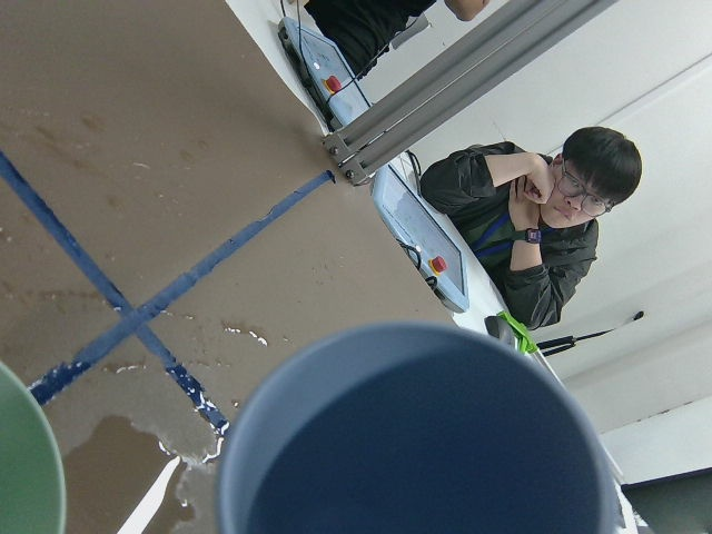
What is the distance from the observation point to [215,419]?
0.28 metres

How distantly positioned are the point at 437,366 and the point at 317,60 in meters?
0.92

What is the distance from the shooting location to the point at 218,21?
0.55m

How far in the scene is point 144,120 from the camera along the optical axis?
364 mm

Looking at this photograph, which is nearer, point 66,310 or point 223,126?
point 66,310

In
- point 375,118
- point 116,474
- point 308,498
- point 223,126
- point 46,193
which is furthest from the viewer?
point 375,118

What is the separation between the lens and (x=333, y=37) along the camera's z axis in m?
1.40

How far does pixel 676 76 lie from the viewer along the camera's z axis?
2037mm

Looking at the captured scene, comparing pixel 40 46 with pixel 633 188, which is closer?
pixel 40 46

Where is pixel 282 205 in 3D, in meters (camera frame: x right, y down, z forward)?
(-0.068, -0.054, 0.461)

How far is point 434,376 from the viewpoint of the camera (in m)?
0.17

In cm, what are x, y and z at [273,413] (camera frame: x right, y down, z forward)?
(-2.5, 4.4, 15.3)

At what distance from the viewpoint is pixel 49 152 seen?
28.3cm

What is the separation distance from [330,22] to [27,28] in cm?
122.1

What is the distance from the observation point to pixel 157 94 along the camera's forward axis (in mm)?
392

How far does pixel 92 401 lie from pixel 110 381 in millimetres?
14

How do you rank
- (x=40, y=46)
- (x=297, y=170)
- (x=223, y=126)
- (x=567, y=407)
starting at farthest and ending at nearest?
(x=297, y=170), (x=223, y=126), (x=40, y=46), (x=567, y=407)

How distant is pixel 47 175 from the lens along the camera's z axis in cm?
27.5

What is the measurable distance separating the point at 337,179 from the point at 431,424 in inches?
17.40

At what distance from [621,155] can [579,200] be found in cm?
13.4

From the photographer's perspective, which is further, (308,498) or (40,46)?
(40,46)

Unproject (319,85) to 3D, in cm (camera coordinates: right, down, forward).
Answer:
(-6.8, -32.5, 92.8)

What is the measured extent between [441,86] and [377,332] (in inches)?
16.99
